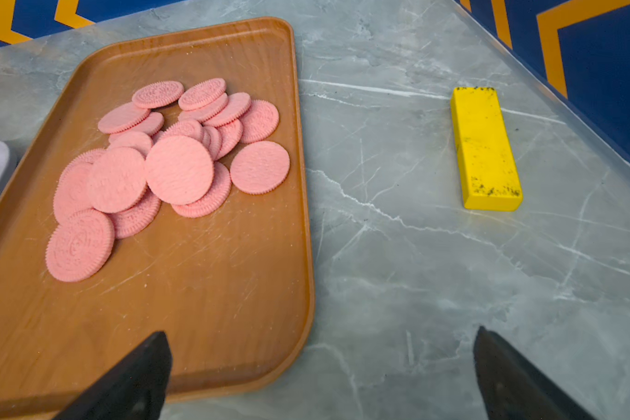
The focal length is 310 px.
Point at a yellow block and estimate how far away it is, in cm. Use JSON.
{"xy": [487, 165], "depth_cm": 19.5}
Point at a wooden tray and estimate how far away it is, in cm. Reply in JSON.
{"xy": [20, 338], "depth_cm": 17.8}
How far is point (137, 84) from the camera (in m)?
0.307
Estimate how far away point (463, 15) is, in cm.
31.7
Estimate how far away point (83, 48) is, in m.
0.367
